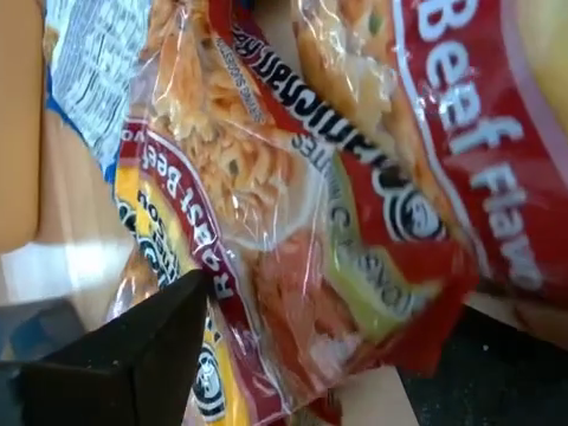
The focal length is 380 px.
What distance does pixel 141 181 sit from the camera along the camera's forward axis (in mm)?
126

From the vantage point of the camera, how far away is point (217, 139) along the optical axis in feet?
0.333

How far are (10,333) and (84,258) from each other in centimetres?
6.2

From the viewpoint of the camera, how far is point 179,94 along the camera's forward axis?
112 mm

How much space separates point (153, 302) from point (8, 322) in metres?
0.210

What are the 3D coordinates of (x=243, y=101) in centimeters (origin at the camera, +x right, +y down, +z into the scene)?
(-1.1, -2.9, 9.8)

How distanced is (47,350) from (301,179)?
22.4cm

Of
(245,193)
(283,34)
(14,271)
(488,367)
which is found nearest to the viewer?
(488,367)

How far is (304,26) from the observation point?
0.323 feet

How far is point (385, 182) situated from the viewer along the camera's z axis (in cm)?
7.9

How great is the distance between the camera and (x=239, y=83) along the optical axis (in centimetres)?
10.0

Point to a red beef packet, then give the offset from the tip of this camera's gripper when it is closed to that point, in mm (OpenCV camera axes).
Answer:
[347,225], offset (11, -18, -30)

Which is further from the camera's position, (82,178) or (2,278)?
(2,278)

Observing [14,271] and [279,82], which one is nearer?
[279,82]

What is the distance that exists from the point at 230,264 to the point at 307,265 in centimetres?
2.4

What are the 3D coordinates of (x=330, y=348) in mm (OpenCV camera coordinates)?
(10, 30, 84)

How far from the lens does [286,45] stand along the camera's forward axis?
0.473 ft

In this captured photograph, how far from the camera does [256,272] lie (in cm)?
9.5
